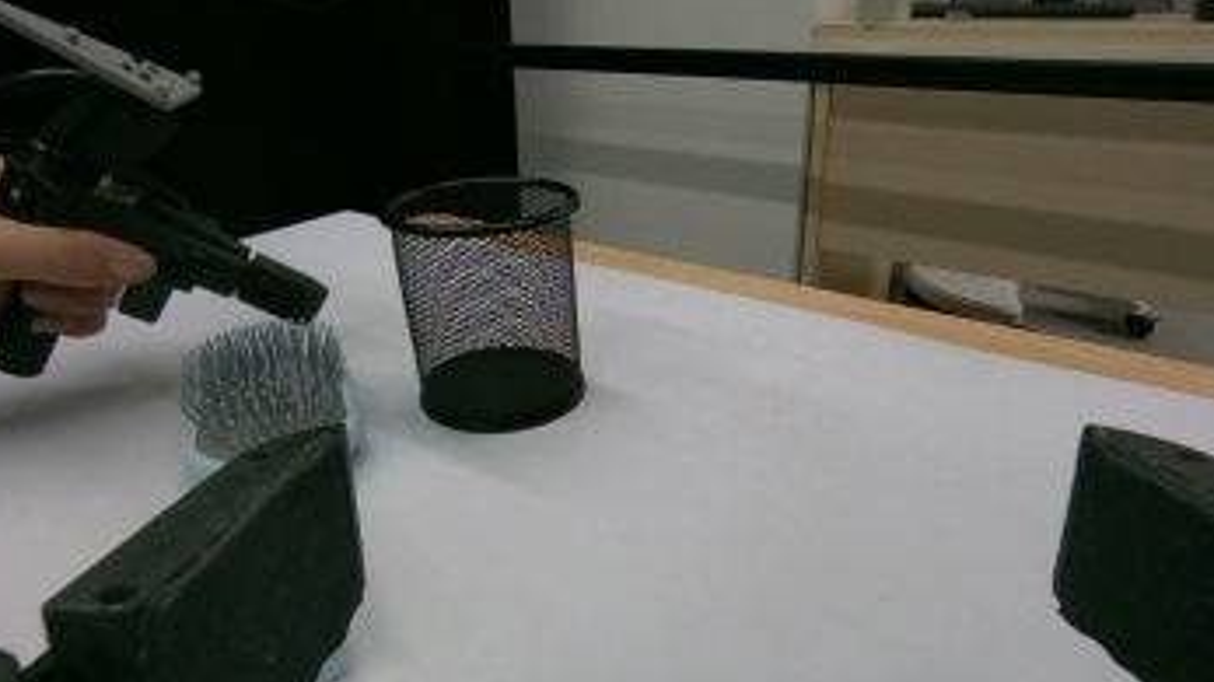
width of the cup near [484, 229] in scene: 7.5 cm
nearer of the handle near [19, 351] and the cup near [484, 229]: the cup
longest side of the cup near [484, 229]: 12.6 cm
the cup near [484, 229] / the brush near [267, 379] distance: 12.1 cm
